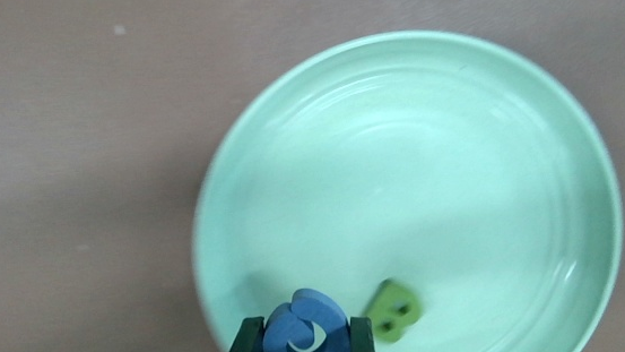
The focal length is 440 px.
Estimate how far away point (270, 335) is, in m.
0.147
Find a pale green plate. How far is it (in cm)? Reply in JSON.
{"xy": [424, 160], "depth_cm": 21.7}
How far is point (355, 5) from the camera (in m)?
0.208
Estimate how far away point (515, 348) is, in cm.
22.9
